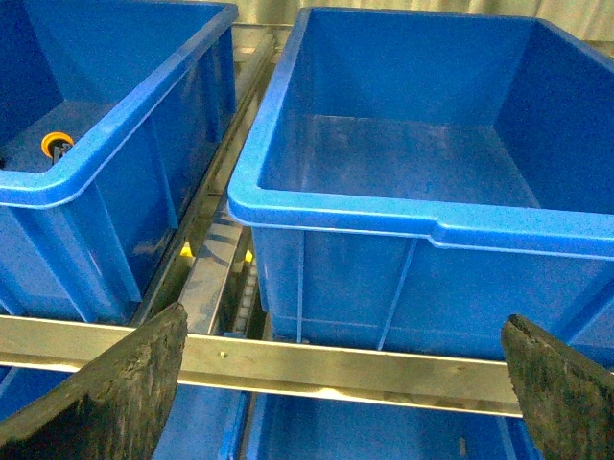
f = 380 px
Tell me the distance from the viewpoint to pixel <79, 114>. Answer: It's about 25.1 in away.
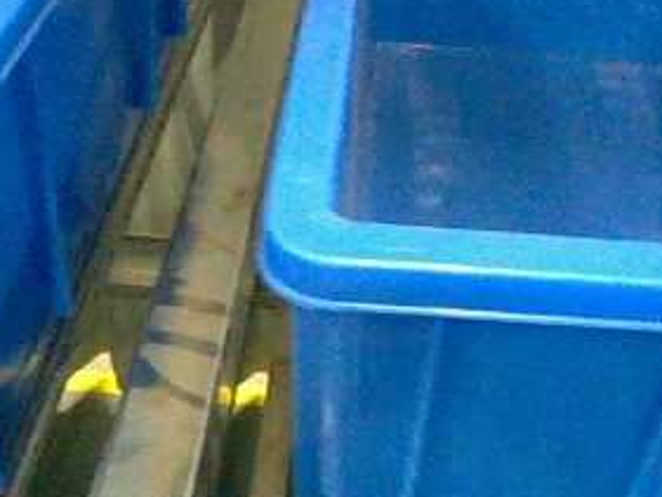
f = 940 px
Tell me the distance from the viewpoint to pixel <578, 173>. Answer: It's about 22.8 in away.
